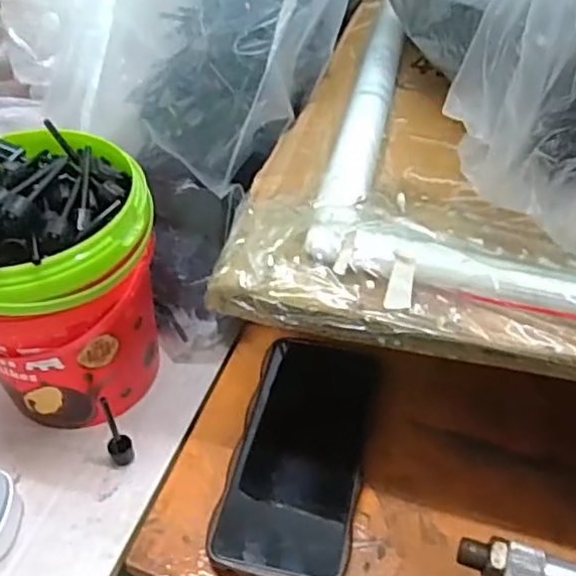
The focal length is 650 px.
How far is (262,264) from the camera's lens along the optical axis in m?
0.340

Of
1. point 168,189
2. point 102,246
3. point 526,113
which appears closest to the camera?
point 526,113

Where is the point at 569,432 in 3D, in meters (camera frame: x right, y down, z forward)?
(0.181, 0.093, 0.418)

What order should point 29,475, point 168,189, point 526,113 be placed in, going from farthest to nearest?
point 168,189, point 29,475, point 526,113

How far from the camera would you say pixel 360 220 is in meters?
0.344

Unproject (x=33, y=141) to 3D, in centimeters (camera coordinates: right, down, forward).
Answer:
(-15.9, -9.1, 40.9)

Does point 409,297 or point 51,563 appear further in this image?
point 51,563

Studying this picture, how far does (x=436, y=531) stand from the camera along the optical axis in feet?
1.230

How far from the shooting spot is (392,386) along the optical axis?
43.9 centimetres

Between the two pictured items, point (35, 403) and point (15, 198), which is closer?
point (15, 198)

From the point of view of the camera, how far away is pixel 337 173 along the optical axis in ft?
1.229

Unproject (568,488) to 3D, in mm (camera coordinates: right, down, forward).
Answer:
(168, 121, 389)

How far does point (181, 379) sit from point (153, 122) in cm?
19.4

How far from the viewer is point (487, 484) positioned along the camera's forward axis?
39.6 cm

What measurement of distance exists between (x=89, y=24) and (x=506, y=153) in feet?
1.050

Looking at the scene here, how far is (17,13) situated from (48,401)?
0.315 meters

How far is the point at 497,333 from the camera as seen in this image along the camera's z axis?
1.007ft

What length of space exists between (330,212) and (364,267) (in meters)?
0.040

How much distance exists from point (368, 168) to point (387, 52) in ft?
0.448

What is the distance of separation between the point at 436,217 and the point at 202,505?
0.709 feet

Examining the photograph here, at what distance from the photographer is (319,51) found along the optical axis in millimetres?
448

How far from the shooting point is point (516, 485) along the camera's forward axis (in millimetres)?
394

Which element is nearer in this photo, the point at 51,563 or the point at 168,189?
the point at 51,563
